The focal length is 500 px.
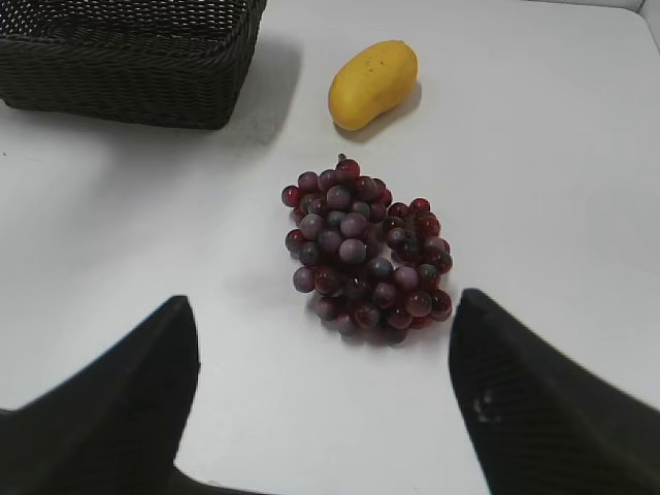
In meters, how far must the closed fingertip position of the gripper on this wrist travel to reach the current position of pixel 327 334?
0.26

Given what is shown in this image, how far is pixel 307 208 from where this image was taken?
400mm

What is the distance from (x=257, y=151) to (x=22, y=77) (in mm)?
241

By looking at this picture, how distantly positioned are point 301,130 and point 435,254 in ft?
0.73

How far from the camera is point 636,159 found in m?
0.47

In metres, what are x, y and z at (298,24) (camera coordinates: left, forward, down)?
(0.043, 0.645, -0.260)

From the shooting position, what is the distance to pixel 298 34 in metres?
0.63

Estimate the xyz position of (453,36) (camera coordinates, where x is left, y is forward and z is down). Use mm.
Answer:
(-145, 611, -231)

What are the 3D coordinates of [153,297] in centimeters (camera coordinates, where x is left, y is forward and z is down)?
(14.3, 40.7, 5.5)

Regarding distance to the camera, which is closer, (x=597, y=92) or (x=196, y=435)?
(x=196, y=435)

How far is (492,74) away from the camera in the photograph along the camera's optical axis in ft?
1.84

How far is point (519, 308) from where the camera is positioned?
379mm

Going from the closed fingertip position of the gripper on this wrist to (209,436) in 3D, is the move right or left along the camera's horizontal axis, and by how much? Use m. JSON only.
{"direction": "left", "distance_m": 0.081}

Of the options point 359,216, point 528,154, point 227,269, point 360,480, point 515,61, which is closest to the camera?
point 360,480

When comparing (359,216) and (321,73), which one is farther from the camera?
(321,73)

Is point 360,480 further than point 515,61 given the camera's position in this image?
No

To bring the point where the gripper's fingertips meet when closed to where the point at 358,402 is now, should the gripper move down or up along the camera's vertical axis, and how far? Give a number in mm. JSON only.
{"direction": "down", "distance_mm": 93}

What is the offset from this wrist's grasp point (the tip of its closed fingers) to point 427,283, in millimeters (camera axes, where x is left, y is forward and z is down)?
(-68, 234, 13)

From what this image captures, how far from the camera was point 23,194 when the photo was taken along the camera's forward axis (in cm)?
48.5

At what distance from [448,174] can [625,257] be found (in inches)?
6.22

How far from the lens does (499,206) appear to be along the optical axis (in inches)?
17.31

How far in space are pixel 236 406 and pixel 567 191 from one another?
328mm

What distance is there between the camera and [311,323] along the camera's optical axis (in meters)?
0.39

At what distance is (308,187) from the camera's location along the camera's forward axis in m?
0.42

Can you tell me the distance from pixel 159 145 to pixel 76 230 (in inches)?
4.66

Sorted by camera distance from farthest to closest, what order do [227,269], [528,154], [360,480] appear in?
[528,154]
[227,269]
[360,480]

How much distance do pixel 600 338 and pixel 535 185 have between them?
149 mm
